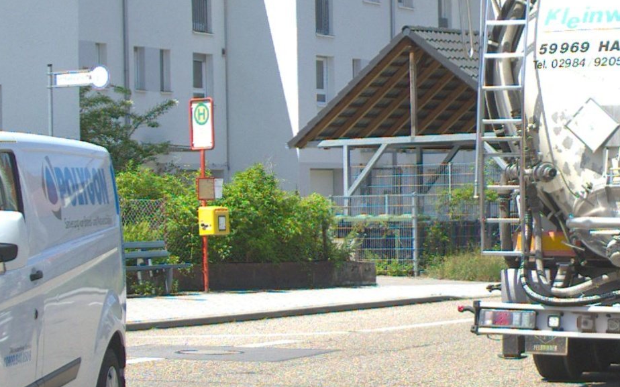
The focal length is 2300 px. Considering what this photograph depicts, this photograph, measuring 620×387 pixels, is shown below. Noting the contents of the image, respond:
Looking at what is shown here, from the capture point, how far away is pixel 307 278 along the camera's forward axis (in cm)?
3695

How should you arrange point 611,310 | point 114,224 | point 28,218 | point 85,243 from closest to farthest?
point 28,218 < point 85,243 < point 114,224 < point 611,310

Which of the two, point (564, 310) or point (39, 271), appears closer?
point (39, 271)

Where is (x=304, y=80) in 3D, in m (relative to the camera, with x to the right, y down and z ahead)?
(-0.13, -2.80, 57.77)

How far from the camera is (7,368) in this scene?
37.5 feet

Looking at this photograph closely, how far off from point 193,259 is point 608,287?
1773cm

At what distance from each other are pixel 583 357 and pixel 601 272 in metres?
1.83

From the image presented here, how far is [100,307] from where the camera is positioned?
1355cm

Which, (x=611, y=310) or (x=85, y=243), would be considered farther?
(x=611, y=310)

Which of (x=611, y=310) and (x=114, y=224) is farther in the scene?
(x=611, y=310)

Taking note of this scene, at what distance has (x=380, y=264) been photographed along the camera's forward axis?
126 feet

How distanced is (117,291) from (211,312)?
15.7 metres

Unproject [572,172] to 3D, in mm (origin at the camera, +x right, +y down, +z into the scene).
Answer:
(2038, -161, 17860)

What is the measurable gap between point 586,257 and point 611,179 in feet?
3.13

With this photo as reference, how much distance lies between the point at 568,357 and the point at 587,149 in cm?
267

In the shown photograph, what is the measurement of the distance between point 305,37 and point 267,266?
22.0 metres

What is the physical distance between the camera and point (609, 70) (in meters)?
17.6

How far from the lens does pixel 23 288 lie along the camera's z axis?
39.1 feet

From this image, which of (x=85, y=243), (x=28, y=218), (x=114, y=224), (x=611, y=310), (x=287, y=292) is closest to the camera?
(x=28, y=218)

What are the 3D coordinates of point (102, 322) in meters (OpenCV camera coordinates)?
(-1.23, 0.76, 13.57)

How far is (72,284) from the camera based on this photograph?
1285 centimetres

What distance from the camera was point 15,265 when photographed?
11.7 m

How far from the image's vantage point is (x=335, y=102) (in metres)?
58.5
